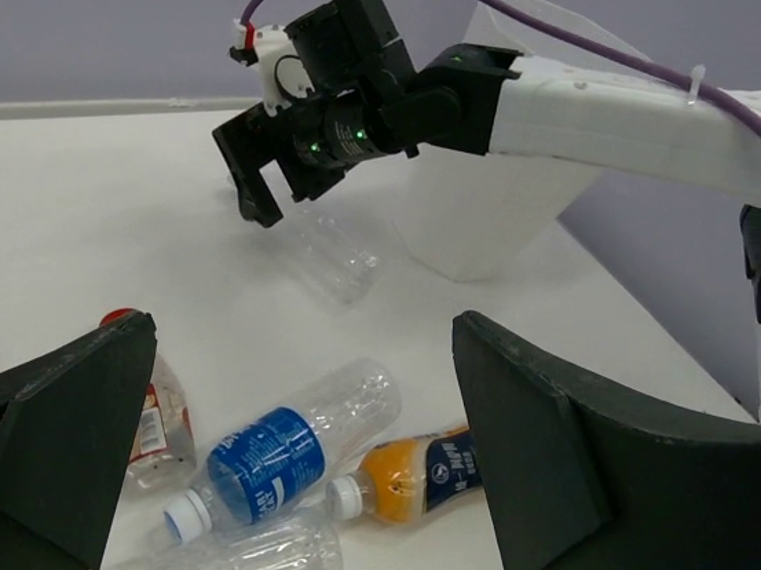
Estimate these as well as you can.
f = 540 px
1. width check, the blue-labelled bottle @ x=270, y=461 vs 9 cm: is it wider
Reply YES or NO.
NO.
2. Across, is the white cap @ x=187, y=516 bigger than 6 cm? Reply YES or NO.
NO.
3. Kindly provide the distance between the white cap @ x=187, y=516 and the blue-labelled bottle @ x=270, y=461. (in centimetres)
6.6 cm.
